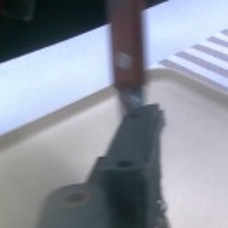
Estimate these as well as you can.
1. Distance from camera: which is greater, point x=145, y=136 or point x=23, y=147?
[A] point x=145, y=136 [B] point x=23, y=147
B
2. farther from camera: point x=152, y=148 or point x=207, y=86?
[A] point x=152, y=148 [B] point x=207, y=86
B
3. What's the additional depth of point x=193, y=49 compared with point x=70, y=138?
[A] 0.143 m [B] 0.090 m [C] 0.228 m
B
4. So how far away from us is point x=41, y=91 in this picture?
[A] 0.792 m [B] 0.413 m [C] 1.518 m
B
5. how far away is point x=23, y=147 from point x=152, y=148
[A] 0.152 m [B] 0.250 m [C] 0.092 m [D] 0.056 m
B
